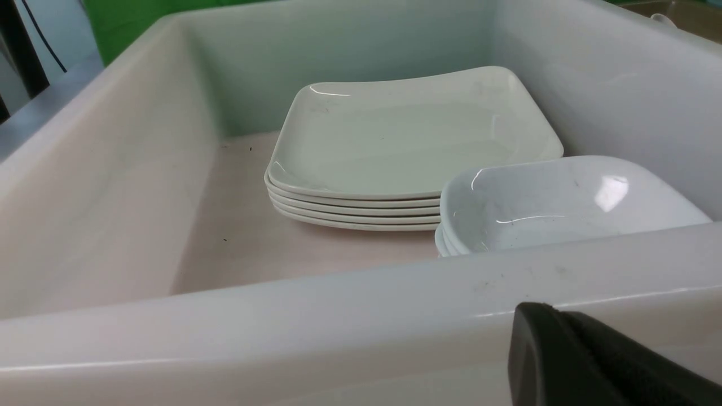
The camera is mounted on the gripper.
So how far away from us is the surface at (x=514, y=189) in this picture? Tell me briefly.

Around 31.4 cm.

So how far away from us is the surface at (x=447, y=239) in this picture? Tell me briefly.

Around 28.6 cm.

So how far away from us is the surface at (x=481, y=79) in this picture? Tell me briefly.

Around 54.0 cm.

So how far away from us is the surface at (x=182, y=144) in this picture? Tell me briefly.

Around 48.2 cm.

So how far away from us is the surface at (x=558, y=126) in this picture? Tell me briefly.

Around 46.6 cm.

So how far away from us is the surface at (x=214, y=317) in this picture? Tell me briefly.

Around 14.4 cm.

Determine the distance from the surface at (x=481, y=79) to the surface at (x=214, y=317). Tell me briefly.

About 46.2 cm apart.

